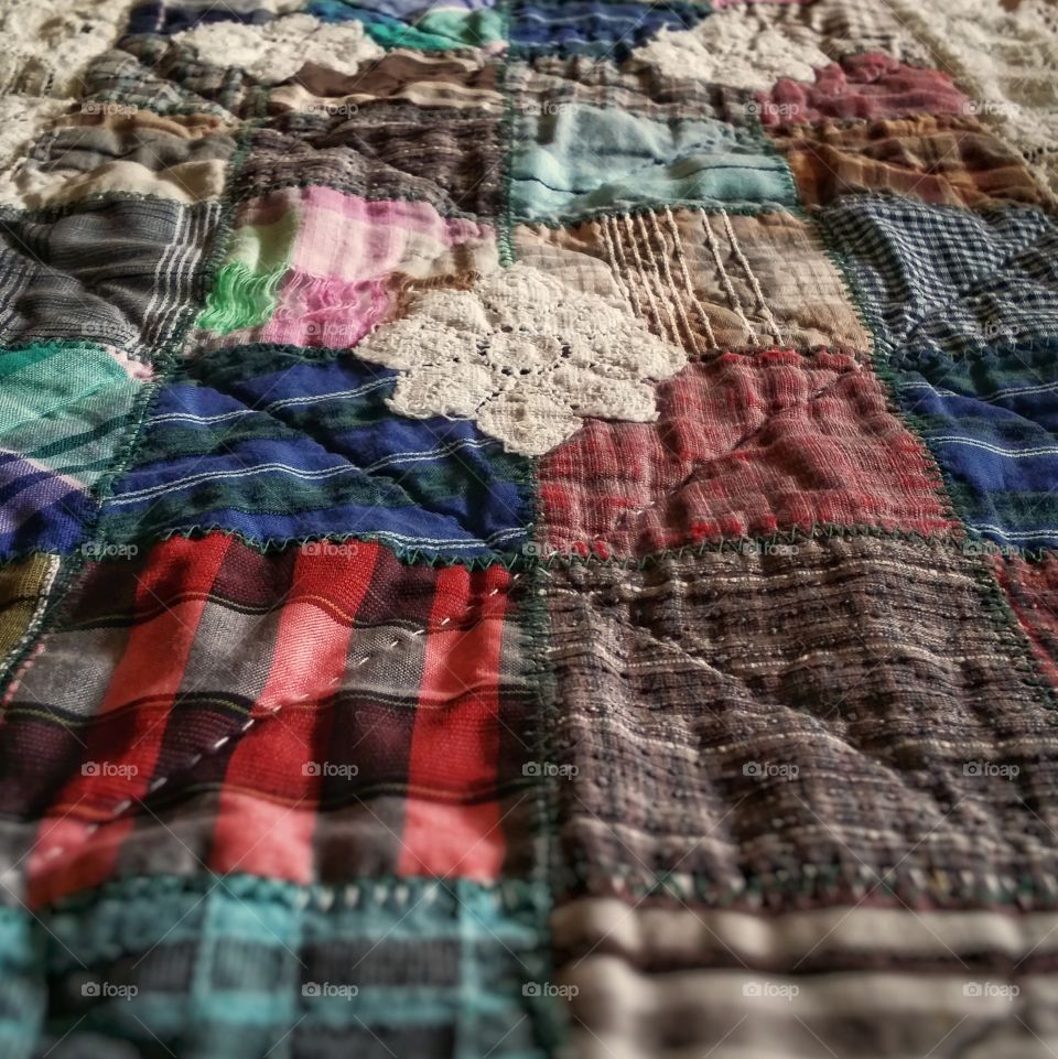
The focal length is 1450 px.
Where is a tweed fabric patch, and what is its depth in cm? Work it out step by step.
Pixel: (741, 460)
Endpoints: (542, 489), (916, 440)
Span in pixels = √((916 − 542)² + (489 − 440)²) = 377 px
Real span ≈ 10.7 cm
Distance = focal length × real span / span in pixels = 1450 × 10.7 / 377 = 41.2 cm
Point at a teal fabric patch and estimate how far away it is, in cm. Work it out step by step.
Pixel: (637, 163)
Endpoints: (511, 161), (787, 170)
Span in pixels = √((787 − 511)² + (170 − 161)²) = 276 px
Real span ≈ 9.9 cm
Distance = focal length × real span / span in pixels = 1450 × 9.9 / 276 = 52.0 cm
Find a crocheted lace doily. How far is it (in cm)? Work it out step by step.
Pixel: (521, 359)
Endpoints: (356, 346), (677, 369)
Span in pixels = √((677 − 356)² + (369 − 346)²) = 322 px
Real span ≈ 9.8 cm
Distance = focal length × real span / span in pixels = 1450 × 9.8 / 322 = 44.1 cm
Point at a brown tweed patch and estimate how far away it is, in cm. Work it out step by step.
Pixel: (907, 161)
Endpoints: (779, 148), (1030, 174)
Span in pixels = √((1030 − 779)² + (174 − 148)²) = 252 px
Real span ≈ 9.0 cm
Distance = focal length × real span / span in pixels = 1450 × 9.0 / 252 = 51.8 cm
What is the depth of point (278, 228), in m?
0.48
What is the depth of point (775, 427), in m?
0.42
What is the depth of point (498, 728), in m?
0.35
